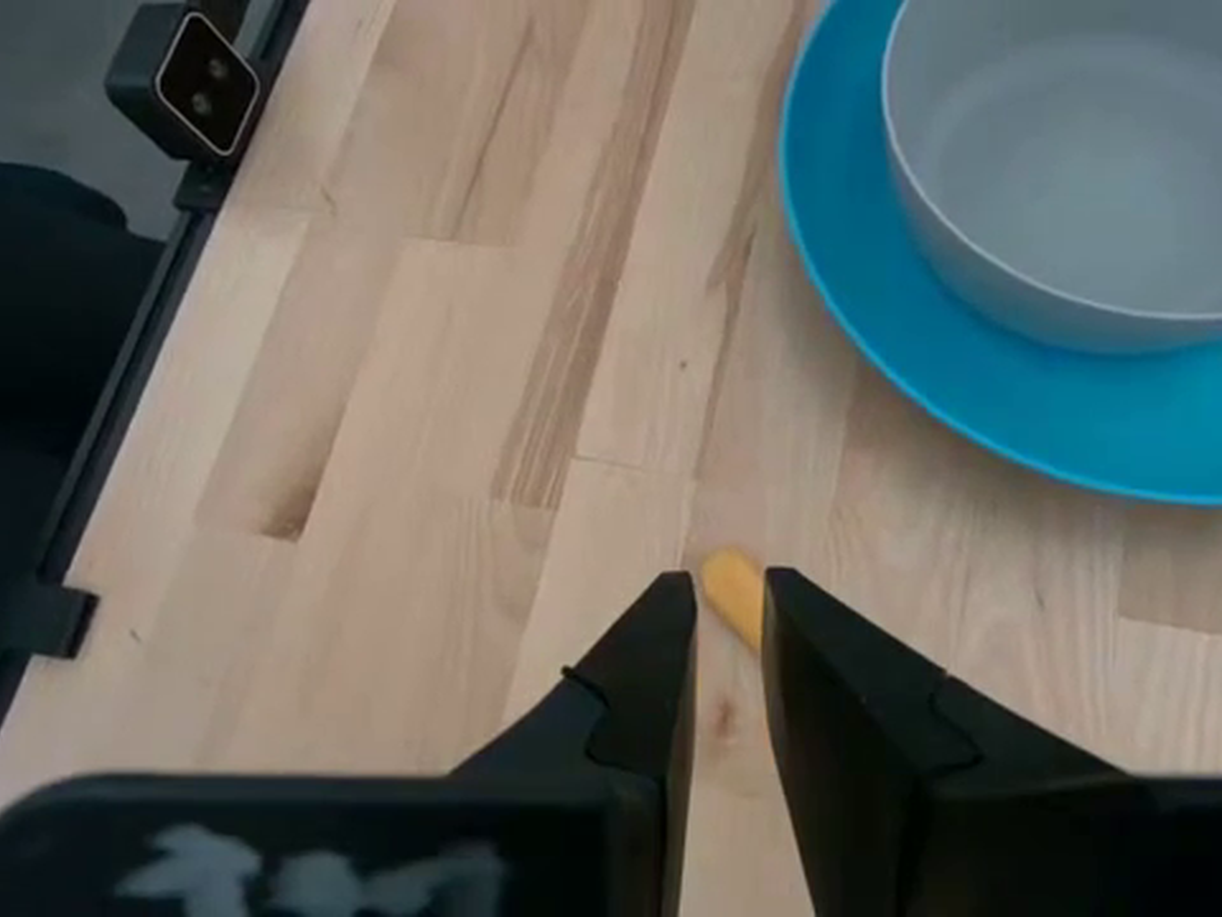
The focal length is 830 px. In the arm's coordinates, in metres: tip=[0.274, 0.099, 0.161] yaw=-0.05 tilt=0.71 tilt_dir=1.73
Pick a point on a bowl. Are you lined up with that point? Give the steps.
Bowl: at (1177, 161)
Where the gripper would land, going straight down: (767, 688)
Error right in the image ≈ 0.151 m
Error up in the image ≈ 0.179 m
Image right, in the arm's axes = (cos(yaw), sin(yaw)) = (cos(-0.05), sin(-0.05)) = (0.999, -0.050)
Image up, in the arm's axes = (-sin(yaw), cos(yaw)) = (0.050, 0.999)
Move = error right * image right + error up * image up = 0.151 * (0.999, -0.050) + 0.179 * (0.050, 0.999) = (0.160, 0.171) m
Goal = tip + move = (0.274, 0.099) + (0.160, 0.171) = (0.434, 0.270) m
Length of the move = sqrt(0.160^2 + 0.171^2) = 0.234 m
Lined up (within 0.02 m)? 0.234 >= 0.02, so no
